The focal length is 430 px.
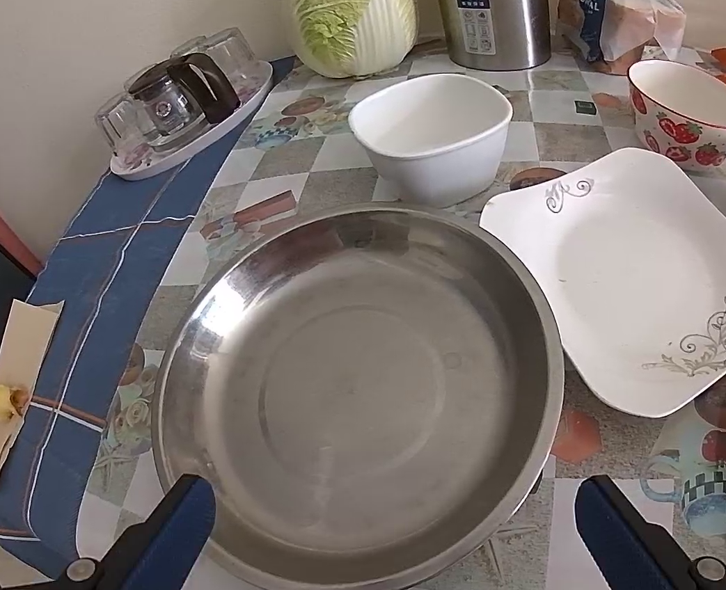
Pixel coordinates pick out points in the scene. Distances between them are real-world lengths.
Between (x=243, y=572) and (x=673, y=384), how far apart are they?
0.756 feet

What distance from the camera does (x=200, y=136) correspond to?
1.628 ft

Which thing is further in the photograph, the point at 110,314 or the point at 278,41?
the point at 278,41

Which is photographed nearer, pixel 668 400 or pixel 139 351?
pixel 668 400

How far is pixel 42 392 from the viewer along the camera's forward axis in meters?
0.333

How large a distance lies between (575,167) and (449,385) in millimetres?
210

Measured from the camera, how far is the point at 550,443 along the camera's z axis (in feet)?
0.535

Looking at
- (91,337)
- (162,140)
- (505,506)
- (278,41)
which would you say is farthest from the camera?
(278,41)

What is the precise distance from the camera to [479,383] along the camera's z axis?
0.733 ft

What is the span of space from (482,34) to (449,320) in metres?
0.348

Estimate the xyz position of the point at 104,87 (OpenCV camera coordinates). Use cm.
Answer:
(-51.5, -43.2, 66.6)

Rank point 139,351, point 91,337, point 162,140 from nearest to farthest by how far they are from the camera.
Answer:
1. point 139,351
2. point 91,337
3. point 162,140

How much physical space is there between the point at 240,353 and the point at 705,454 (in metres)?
0.294

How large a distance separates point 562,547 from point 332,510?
120 millimetres

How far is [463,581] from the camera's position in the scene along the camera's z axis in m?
0.164

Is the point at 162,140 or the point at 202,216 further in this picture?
the point at 162,140

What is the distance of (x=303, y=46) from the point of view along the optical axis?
42.7 cm

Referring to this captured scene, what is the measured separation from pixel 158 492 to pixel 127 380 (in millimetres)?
103

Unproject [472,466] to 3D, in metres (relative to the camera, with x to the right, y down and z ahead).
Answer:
(0.055, 0.085, 0.197)

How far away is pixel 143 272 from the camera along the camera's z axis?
37.4 centimetres

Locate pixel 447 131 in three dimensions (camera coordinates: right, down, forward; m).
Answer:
(0.071, -0.143, 0.347)

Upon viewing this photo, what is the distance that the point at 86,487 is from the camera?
254mm

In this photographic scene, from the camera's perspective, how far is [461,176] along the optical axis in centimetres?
27.8
